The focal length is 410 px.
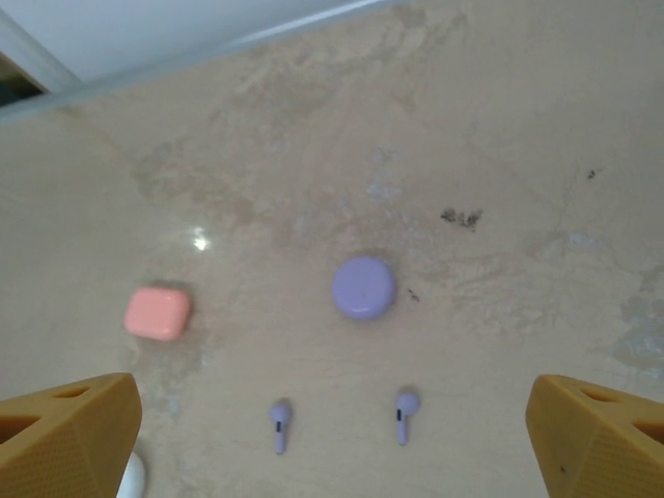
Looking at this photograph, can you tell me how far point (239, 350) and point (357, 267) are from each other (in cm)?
12.2

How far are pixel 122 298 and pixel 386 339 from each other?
0.861ft

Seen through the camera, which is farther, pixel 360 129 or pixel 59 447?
pixel 360 129

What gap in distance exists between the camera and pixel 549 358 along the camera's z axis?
27.0cm

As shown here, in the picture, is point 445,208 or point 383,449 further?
point 445,208

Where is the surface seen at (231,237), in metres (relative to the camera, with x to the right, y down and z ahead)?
(-0.096, -0.010, 0.385)

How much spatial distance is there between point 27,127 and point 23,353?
1.107 ft

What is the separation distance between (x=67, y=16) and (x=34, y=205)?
0.898ft

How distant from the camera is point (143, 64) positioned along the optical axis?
0.625 meters

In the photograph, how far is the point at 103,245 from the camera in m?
0.431

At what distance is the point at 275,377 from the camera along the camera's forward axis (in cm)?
32.0

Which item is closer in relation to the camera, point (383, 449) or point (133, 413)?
point (133, 413)

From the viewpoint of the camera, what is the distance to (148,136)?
1.566ft

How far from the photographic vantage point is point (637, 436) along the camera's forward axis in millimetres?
65

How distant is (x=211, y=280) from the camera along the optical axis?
373 mm

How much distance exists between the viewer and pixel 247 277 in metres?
0.363

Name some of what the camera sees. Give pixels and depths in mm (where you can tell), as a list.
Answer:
- pink case (159,312): 352 mm
- white case (130,480)
- round purple case (363,287): 306 mm
- table (467,156): 346 mm

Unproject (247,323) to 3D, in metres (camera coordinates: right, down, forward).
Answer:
(-0.073, 0.064, 0.346)
